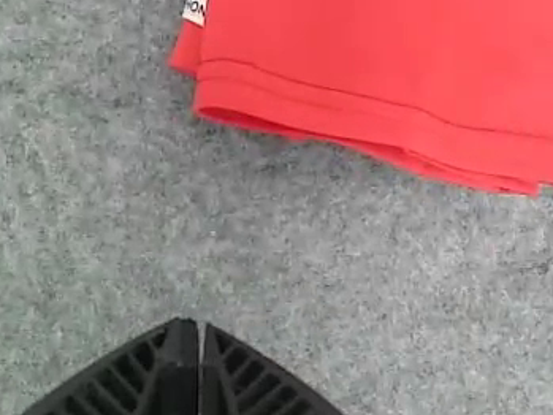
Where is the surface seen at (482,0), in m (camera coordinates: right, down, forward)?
(0.077, -0.077, 0.274)

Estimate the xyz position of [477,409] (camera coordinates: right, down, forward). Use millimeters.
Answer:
(81, 81, 289)

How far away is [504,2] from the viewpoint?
0.906ft

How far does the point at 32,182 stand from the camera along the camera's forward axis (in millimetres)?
256

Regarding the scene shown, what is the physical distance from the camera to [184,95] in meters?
0.268

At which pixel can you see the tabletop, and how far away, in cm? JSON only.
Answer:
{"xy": [40, 243], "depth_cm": 25.6}

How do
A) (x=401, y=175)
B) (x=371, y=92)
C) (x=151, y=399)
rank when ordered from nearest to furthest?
(x=151, y=399) → (x=371, y=92) → (x=401, y=175)

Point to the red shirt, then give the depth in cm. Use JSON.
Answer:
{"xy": [403, 21], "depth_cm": 26.2}

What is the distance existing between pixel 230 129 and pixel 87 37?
0.062 metres

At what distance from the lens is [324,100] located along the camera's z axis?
0.245 meters

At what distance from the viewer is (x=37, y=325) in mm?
253

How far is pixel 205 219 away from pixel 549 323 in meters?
0.149

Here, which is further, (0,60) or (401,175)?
(401,175)

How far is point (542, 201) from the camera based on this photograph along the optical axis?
30.1cm

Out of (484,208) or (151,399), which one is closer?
(151,399)

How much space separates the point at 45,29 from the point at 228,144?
0.257ft

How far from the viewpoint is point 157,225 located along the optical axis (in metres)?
0.265

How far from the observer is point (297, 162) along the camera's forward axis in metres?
0.278

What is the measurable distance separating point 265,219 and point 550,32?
0.424ft
